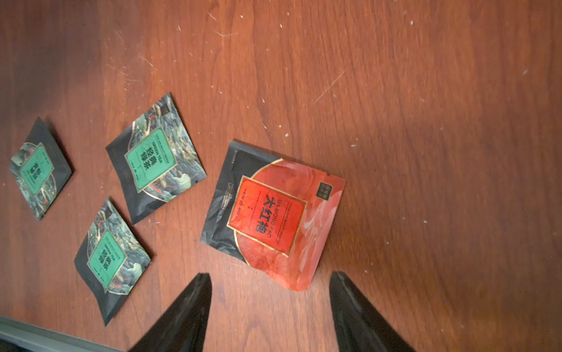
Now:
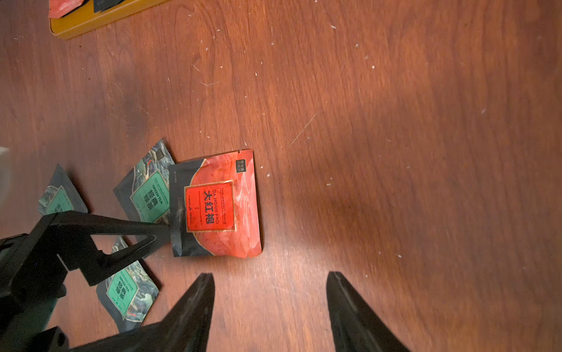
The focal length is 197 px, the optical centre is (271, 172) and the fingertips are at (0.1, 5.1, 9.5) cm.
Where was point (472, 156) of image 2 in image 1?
[509, 117]
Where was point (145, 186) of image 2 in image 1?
[143, 143]
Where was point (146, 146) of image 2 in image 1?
[147, 101]
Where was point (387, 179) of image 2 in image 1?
[418, 141]
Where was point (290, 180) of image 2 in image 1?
[311, 140]
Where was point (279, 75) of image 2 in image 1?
[307, 28]
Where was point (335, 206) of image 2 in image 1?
[358, 169]
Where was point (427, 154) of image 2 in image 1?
[462, 115]
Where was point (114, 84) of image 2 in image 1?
[113, 31]
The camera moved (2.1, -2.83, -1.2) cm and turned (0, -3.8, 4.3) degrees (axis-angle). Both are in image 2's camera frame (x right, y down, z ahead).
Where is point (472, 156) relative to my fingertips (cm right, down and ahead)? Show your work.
Match in image 1: (509, 117)
Lens distortion: small
Without the rotation = (509, 117) rotated by (0, 3.8, -4.3) degrees = (539, 92)
Disparity in x = 539 - 472 = 67 px
Pixels from centre = 539 - 271 = 268 px
Depth = (focal length * move right - pixels from centre * move ahead) / disparity = (197 * 2.1 - 268 * (-1.2)) / 67 = (413.7 - (-321.6)) / 67 = 735.3 / 67 = 11.0 cm
Right of the camera = (x - centre x) * depth / focal length = (472 - 271) * 11.0 / 197 = 11.2 cm
Down from the camera = (y - centre y) * depth / focal length = (156 - 172) * 11.0 / 197 = -0.9 cm
Offset = (right, down, depth) - fingertips = (11.2, -0.9, 11.0) - (0.1, 5.1, 9.5) = (11.1, -6.0, 1.5) cm
If I closed now, would that point be between the fingertips? no
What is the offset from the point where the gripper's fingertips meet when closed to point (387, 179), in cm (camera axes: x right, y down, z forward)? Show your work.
Match in image 1: (418, 141)
Lens distortion: small
Without the rotation = (418, 141) rotated by (0, 3.8, -4.3) degrees = (436, 127)
Disparity in y = 127 - 179 = -52 px
Pixels from centre = 127 - 172 = -45 px
Depth = (focal length * move down - pixels from centre * move ahead) / disparity = (197 * (-2.83) - (-45) * (-1.2)) / (-52) = (-557.51 - 54) / (-52) = -611.51 / (-52) = 11.8 cm
Right of the camera = (x - centre x) * depth / focal length = (387 - 271) * 11.8 / 197 = 6.9 cm
Down from the camera = (y - centre y) * depth / focal length = (179 - 172) * 11.8 / 197 = 0.4 cm
Offset = (right, down, depth) - fingertips = (6.9, 0.4, 11.8) - (0.1, 5.1, 9.5) = (6.8, -4.7, 2.3) cm
If I closed now, would that point be between the fingertips? no
